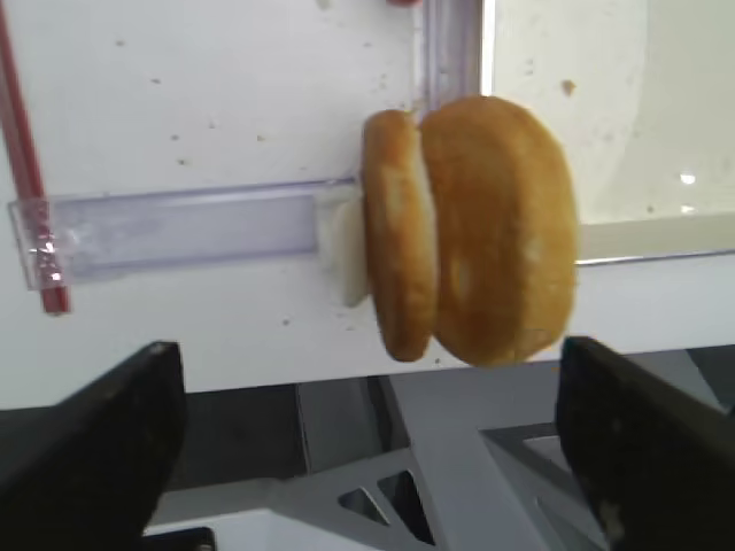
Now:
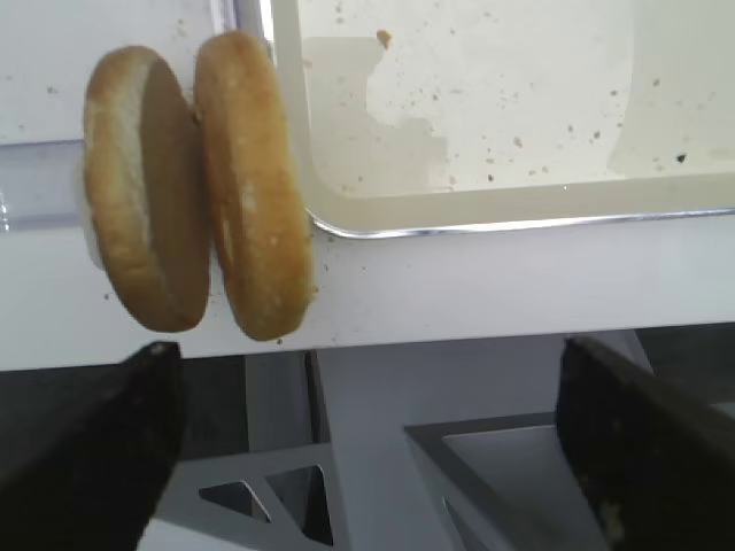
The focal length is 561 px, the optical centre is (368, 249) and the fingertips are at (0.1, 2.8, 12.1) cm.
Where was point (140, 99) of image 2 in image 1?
[424, 163]
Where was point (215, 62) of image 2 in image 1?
[496, 131]
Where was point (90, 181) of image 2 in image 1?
[399, 239]
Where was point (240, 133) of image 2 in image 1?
[533, 196]
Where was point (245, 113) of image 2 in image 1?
[537, 178]
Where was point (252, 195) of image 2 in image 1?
[537, 249]
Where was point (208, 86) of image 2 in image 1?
[465, 148]
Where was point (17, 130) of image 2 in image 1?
[222, 174]
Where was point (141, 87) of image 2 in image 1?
[421, 152]
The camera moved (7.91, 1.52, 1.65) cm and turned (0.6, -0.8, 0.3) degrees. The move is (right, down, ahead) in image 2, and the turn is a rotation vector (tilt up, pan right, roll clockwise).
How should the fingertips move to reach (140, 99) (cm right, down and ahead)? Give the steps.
Match in image 1: (424, 163)
Lens distortion: small
Without the rotation = (424, 163) rotated by (-0.6, 0.8, -0.3) degrees = (431, 169)
Parallax in x = 431 - 140 = 291 px
Pixels from centre = 431 - 368 = 63 px
Depth = (focal length × move right - pixels from centre × move ahead) / parallax = (561 × 7.91 - 63 × 1.65) / 291 = (4437.51 - 103.95) / 291 = 4333.56 / 291 = 14.9 cm
Right of the camera = (x - centre x) × depth / focal length = (140 - 368) × 14.9 / 561 = -6.1 cm
Down from the camera = (y - centre y) × depth / focal length = (99 - 249) × 14.9 / 561 = -4.0 cm
Offset = (right, down, depth) - fingertips = (-6.1, -4.0, 14.9) - (0.1, 2.8, 12.1) = (-6.2, -6.8, 2.8) cm
Would the fingertips close on that exact spot? no
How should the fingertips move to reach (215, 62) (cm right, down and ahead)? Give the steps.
Match in image 1: (496, 131)
Lens distortion: small
Without the rotation = (496, 131) rotated by (-0.6, 0.8, -0.3) degrees = (503, 136)
Parallax in x = 503 - 215 = 288 px
Pixels from centre = 503 - 368 = 135 px
Depth = (focal length × move right - pixels from centre × move ahead) / parallax = (561 × 7.91 - 135 × 1.65) / 288 = (4437.51 - 222.75) / 288 = 4214.76 / 288 = 14.6 cm
Right of the camera = (x - centre x) × depth / focal length = (215 - 368) × 14.6 / 561 = -4.0 cm
Down from the camera = (y - centre y) × depth / focal length = (62 - 249) × 14.6 / 561 = -4.9 cm
Offset = (right, down, depth) - fingertips = (-4.0, -4.9, 14.6) - (0.1, 2.8, 12.1) = (-4.1, -7.7, 2.5) cm
Would the fingertips close on that exact spot? no
